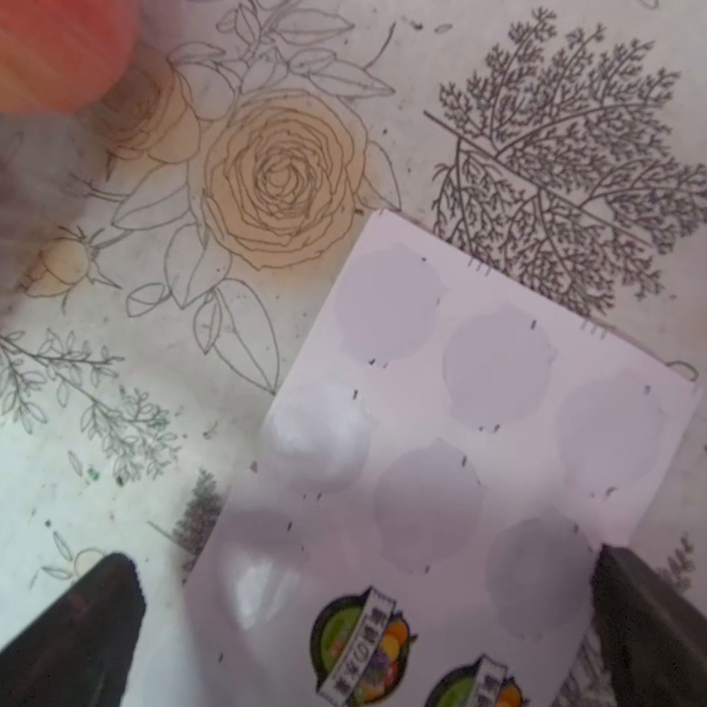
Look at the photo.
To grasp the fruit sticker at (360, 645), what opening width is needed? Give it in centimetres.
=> It measures about 2.1 centimetres.
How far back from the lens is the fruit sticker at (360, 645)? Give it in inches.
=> The camera is 4.1 inches from the fruit sticker at (360, 645).
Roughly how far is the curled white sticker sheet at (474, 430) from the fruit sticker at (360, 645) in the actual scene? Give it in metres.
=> Approximately 0.047 metres.
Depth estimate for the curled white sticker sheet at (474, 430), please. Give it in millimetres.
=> Close to 104 millimetres.
